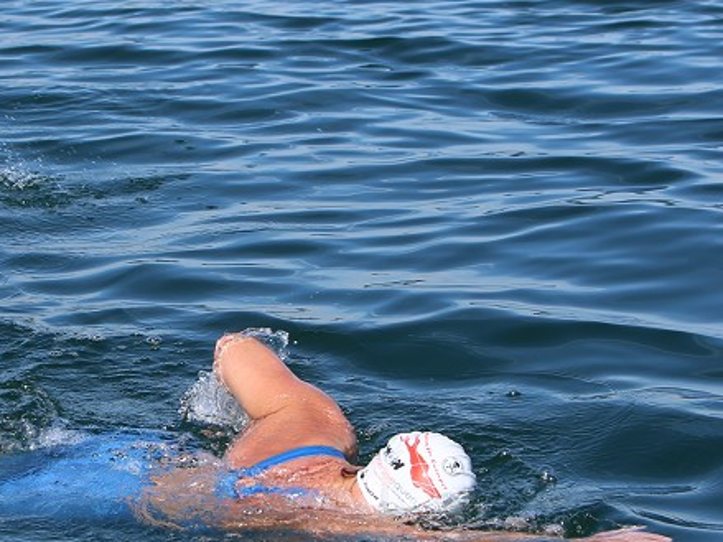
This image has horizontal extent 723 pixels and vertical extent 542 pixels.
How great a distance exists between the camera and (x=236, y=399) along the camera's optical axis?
7638mm

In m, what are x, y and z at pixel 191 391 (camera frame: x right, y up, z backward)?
(-0.76, -0.54, -7.96)

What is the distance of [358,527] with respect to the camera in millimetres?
6787

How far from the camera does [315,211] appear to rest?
10109 mm

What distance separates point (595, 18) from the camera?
1349 cm

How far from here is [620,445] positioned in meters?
7.61

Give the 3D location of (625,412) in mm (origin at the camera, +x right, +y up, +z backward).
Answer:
(1140, -616, -7848)

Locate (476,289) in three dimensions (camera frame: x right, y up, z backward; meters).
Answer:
(0.58, -0.09, -9.12)

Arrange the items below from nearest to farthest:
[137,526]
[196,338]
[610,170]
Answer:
1. [137,526]
2. [196,338]
3. [610,170]

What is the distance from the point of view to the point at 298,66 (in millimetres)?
12447

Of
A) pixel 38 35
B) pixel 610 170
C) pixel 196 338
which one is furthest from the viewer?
pixel 38 35

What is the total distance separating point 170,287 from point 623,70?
177 inches

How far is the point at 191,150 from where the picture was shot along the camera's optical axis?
1101 cm

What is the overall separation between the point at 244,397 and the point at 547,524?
137 cm

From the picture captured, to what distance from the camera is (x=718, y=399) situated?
7969 mm

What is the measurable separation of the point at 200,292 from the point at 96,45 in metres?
4.39

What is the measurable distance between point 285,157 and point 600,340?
9.88ft

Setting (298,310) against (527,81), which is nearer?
(298,310)

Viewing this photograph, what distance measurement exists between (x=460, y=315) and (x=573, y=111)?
10.5ft

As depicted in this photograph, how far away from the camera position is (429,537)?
22.0 feet

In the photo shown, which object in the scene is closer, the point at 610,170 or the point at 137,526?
the point at 137,526

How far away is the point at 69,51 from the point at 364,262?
14.0 ft

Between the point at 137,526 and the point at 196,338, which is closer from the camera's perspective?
the point at 137,526
